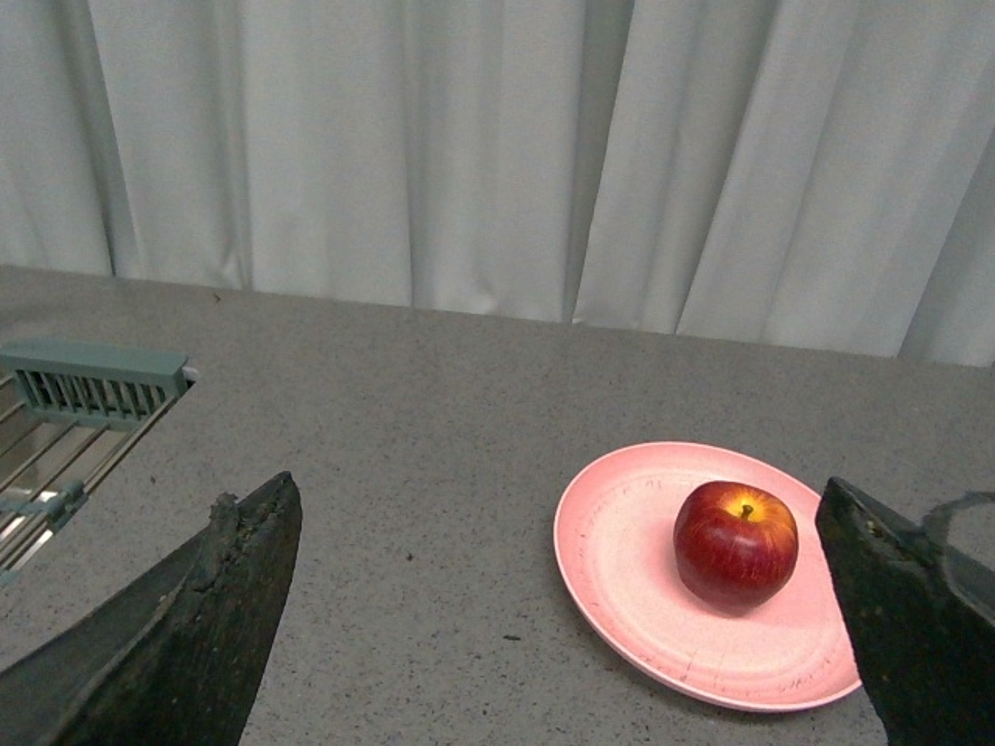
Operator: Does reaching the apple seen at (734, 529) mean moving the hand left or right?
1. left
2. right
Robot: 2. right
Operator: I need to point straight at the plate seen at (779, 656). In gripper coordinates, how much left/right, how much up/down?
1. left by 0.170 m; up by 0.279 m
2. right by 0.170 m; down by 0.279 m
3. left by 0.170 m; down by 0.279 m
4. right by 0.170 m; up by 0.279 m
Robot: 2. right by 0.170 m; down by 0.279 m
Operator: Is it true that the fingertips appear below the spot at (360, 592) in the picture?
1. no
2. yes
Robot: 1. no
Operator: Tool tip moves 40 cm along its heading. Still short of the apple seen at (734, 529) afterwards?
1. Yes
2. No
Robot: 2. No
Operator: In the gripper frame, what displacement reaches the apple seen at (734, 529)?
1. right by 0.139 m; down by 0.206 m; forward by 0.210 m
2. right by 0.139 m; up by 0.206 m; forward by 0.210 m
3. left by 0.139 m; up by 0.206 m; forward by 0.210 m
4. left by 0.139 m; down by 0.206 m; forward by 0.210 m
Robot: 1. right by 0.139 m; down by 0.206 m; forward by 0.210 m
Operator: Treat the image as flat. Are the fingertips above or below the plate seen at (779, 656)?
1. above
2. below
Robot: 1. above
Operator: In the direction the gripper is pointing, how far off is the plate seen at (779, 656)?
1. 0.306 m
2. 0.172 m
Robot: 2. 0.172 m
